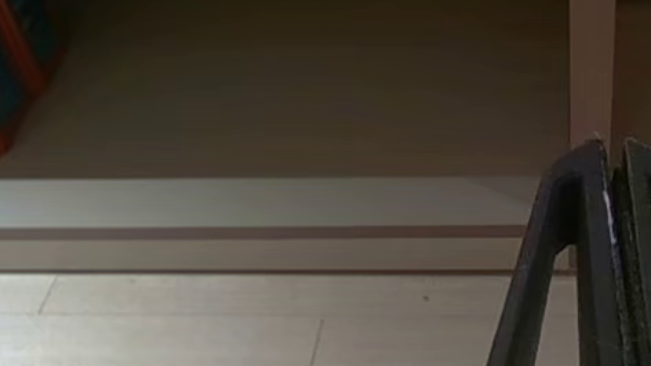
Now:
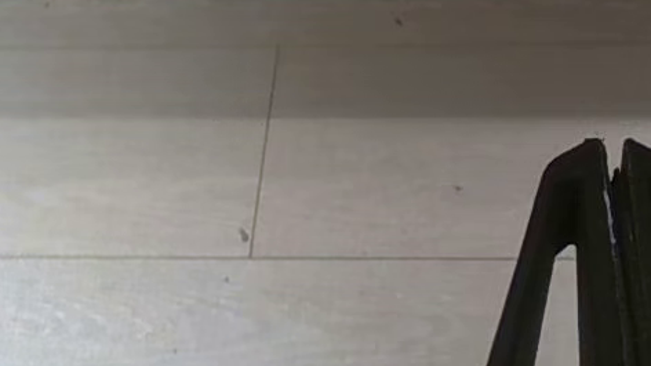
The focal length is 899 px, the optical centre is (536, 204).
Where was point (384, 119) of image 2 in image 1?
out of view
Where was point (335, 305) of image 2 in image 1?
out of view
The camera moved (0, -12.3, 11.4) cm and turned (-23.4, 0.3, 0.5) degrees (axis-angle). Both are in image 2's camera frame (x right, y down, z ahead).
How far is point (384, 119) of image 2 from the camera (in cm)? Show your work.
In image 1: out of view, so can't triangulate
Depth ≈ 75.7 cm
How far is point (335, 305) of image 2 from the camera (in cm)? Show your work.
In image 1: out of view, so can't triangulate
Depth ≈ 70.0 cm
